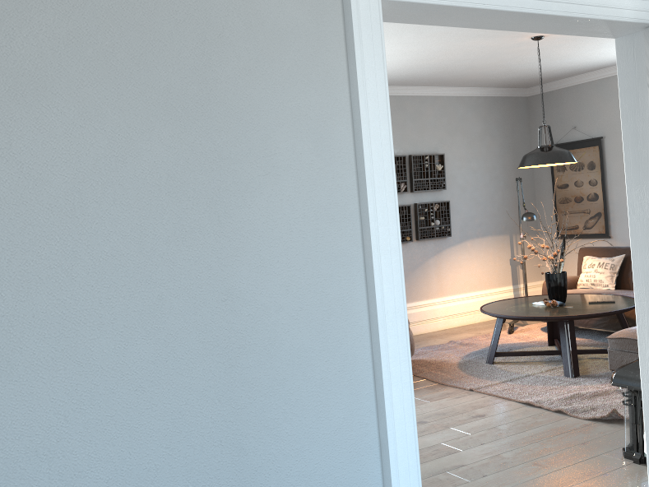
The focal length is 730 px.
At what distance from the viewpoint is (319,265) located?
7.03ft

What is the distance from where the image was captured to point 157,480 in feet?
6.23

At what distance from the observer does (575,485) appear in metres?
3.55

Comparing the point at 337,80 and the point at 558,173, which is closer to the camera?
the point at 337,80

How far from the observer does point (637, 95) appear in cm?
306

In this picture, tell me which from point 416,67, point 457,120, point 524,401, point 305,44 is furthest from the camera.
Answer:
point 457,120

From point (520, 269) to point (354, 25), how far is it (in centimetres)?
719

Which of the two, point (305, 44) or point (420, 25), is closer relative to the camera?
point (305, 44)

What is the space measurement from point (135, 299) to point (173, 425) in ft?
1.15

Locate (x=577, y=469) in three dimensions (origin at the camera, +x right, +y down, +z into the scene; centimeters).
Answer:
(130, 116, 376)

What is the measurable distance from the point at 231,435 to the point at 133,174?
0.75 m

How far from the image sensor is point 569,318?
554 centimetres

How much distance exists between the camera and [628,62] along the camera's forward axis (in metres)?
3.07

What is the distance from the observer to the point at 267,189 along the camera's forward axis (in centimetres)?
206

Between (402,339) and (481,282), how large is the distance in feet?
21.4

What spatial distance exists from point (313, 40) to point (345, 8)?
0.50ft

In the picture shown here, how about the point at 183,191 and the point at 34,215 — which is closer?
the point at 34,215

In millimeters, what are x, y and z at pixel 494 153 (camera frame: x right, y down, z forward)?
(2043, -1081, 8706)

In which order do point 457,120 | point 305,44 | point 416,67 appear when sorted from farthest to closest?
point 457,120, point 416,67, point 305,44

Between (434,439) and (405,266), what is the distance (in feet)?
12.2

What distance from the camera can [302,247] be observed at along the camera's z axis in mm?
2114

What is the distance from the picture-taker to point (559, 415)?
4695 millimetres

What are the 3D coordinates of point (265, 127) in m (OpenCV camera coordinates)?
(-0.17, -0.33, 2.06)
